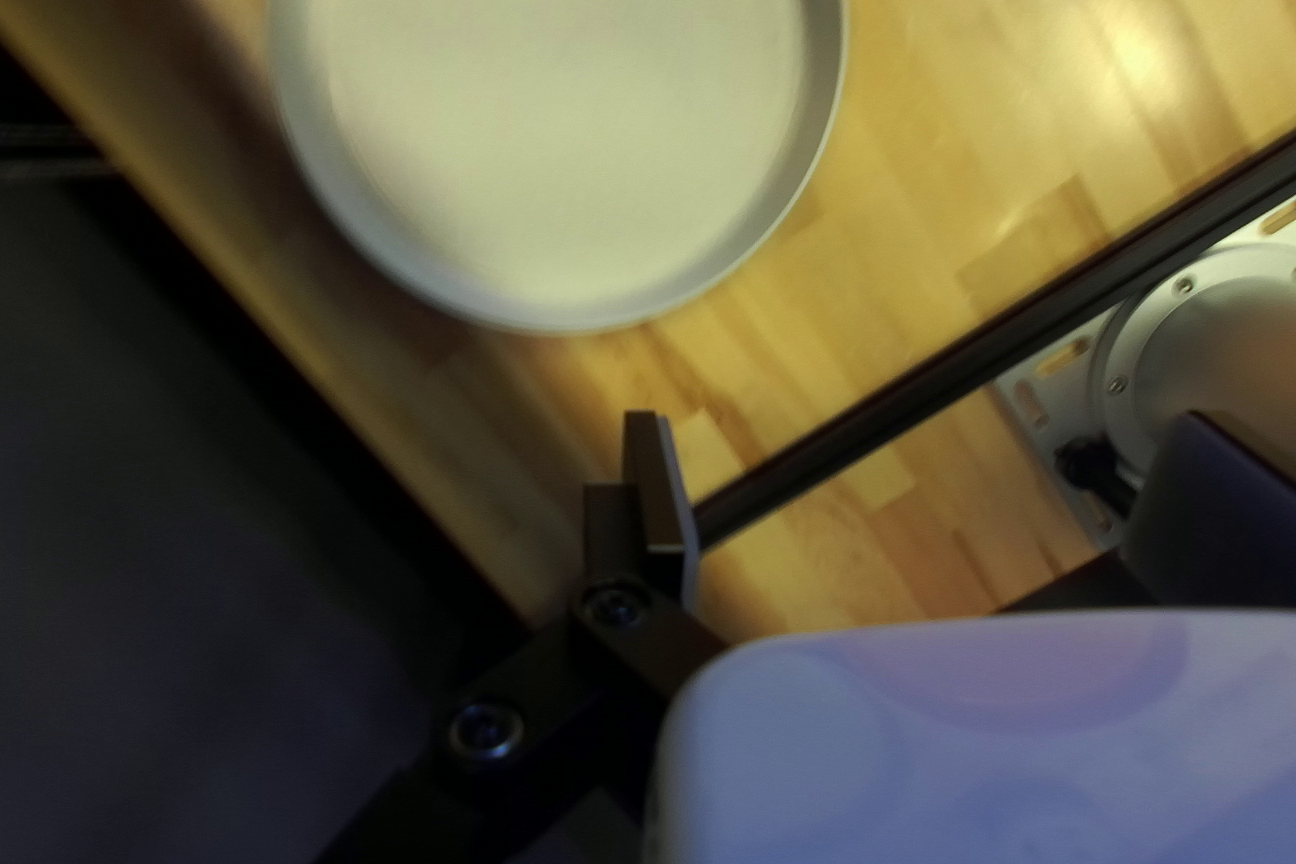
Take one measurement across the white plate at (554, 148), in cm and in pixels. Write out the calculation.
Real size ≈ 21.4 cm
Opposite edges: (301, 165), (813, 165)
Size in the image = 813 − 301 = 512 px
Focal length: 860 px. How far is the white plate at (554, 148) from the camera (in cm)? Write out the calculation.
Distance from the camera = focal length × real size / size in the image = 860 × 21.4 / 512 = 35.9 cm
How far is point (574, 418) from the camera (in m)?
0.413
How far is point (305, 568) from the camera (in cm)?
43.5
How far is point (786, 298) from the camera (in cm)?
39.4
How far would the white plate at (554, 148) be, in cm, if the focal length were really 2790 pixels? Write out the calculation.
Distance from the camera = focal length × real size / size in the image = 2790 × 21.4 / 512 = 116.6 cm
